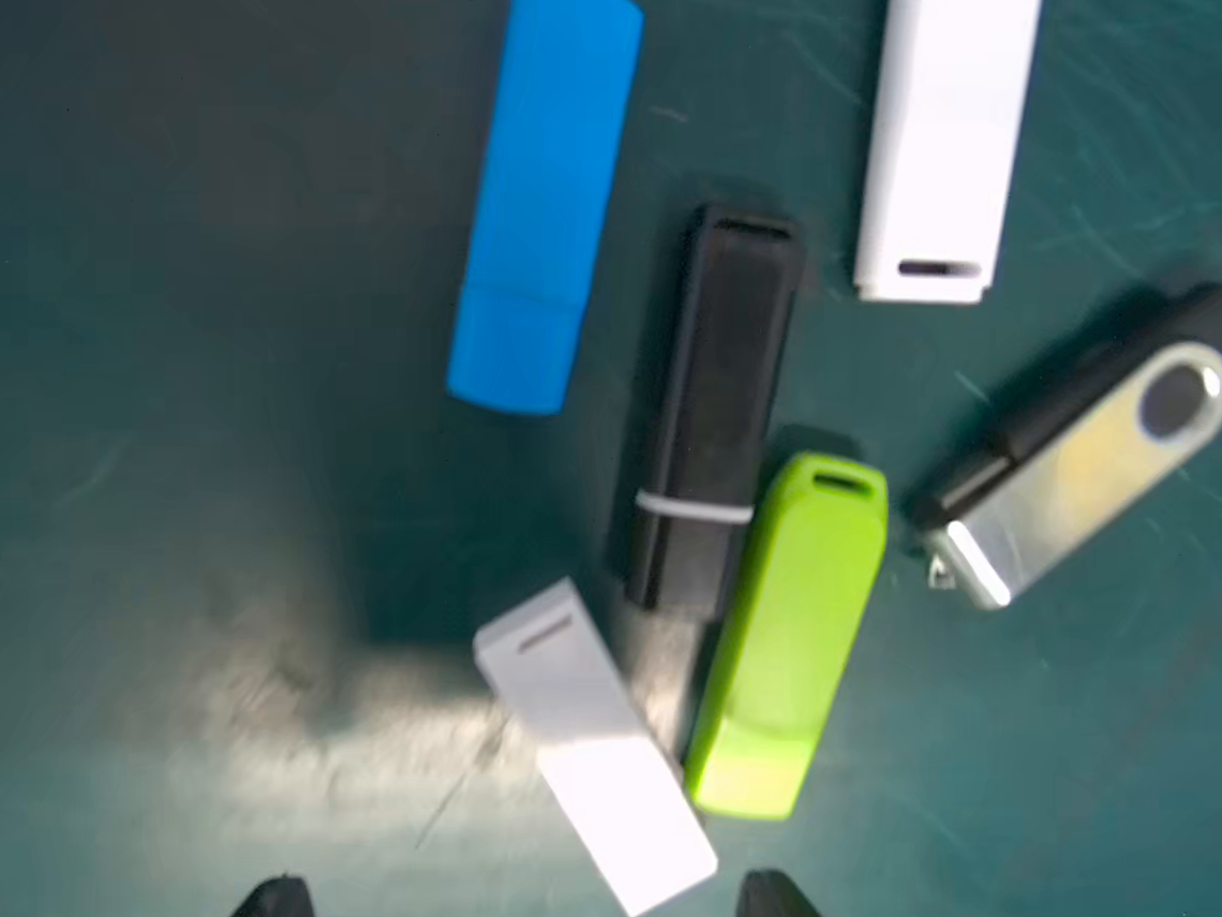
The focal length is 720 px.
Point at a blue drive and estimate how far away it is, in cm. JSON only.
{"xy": [575, 27], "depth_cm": 9.2}
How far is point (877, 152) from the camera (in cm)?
10.3
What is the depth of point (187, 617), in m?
0.114
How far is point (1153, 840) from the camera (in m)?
0.142
